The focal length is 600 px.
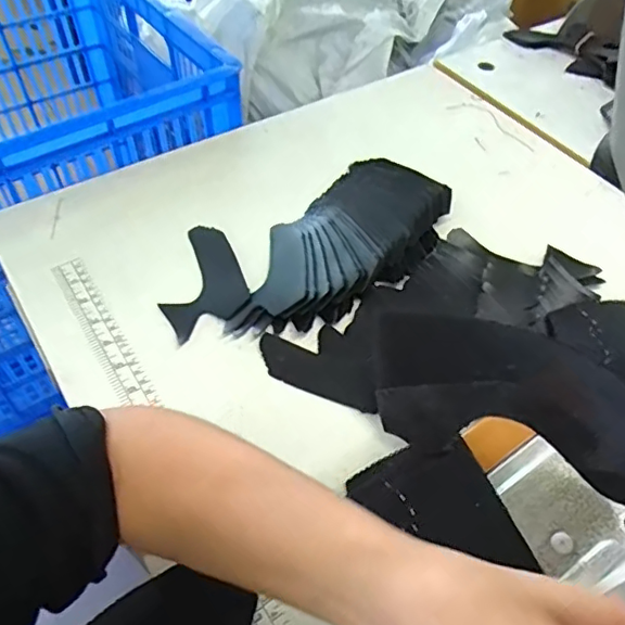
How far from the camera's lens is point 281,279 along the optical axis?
49.3cm

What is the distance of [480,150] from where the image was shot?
0.62m

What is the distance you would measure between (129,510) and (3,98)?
3.280 ft

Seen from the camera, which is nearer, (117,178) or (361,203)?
(361,203)

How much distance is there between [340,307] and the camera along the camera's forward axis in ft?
1.56

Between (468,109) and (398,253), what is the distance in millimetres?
252

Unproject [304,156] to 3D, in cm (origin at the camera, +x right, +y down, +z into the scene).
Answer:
(-0.8, -16.9, 65.7)

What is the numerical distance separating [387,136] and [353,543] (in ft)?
2.00

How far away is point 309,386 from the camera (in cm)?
44.4

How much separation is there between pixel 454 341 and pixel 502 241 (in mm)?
193

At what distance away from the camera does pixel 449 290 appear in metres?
0.47

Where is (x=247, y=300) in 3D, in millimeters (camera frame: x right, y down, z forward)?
(-51, -10, 485)

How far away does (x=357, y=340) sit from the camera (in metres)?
0.47

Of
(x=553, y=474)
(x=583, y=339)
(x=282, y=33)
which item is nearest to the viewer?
(x=553, y=474)

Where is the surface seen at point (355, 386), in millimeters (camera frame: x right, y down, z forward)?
(31, 54, 436)

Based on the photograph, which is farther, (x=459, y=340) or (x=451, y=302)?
(x=451, y=302)

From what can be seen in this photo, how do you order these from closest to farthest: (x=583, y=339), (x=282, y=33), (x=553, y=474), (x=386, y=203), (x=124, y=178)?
(x=553, y=474) < (x=583, y=339) < (x=386, y=203) < (x=124, y=178) < (x=282, y=33)

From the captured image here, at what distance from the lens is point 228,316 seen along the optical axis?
0.48 meters

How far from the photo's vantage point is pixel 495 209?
54.8 centimetres

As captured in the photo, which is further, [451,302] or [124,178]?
[124,178]

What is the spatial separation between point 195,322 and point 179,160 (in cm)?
21.4

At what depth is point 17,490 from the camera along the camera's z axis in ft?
0.90

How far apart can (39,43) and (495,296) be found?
34.23 inches
